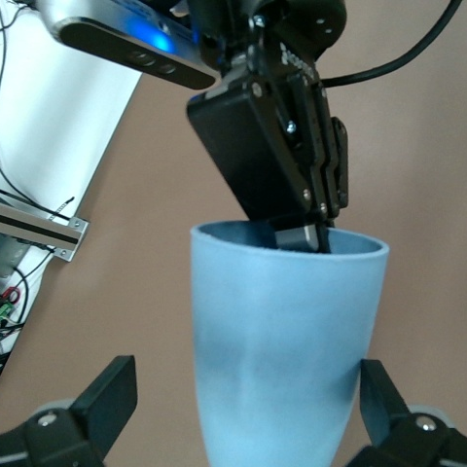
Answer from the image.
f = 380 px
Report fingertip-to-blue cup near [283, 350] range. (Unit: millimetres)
approx. 34 millimetres
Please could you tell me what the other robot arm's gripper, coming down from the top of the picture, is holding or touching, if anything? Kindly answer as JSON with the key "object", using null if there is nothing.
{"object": "blue cup"}
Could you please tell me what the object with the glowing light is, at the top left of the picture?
It looks like a silver camera module with a glowing blue light, mounted on a robot arm.
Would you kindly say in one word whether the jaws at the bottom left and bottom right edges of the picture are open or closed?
Open
